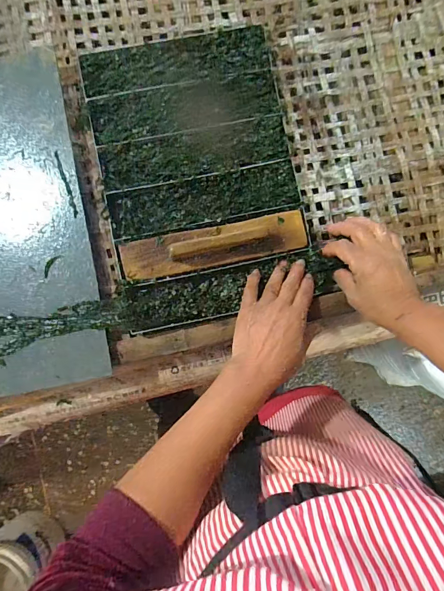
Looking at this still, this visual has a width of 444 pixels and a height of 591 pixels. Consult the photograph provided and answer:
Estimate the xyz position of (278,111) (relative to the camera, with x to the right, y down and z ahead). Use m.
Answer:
(0.074, -0.240, 0.468)

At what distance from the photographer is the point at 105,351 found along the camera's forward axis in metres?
0.45

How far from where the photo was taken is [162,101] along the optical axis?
46.6cm

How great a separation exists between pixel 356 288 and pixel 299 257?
82mm

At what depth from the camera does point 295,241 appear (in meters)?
0.46

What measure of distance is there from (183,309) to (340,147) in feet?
1.00

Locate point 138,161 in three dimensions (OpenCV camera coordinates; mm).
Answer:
(-106, -171, 457)

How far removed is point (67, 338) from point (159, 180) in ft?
0.75

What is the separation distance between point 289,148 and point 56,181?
0.30 m

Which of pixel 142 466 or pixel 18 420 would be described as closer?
pixel 142 466

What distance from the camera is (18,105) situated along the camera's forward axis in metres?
0.45

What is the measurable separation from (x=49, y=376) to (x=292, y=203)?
383mm

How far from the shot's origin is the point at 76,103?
0.48 m

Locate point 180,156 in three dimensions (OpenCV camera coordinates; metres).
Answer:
(-0.054, -0.180, 0.464)

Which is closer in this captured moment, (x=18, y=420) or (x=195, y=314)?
(x=195, y=314)

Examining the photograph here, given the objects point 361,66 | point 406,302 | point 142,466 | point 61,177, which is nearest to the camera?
point 142,466

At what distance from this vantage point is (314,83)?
19.43 inches

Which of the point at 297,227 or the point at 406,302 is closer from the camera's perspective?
the point at 406,302

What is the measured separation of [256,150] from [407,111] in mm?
216

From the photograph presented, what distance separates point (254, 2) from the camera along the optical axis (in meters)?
0.50

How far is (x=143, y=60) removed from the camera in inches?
18.42

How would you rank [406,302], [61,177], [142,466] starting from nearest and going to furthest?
[142,466] < [406,302] < [61,177]

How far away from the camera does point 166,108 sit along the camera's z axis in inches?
18.36
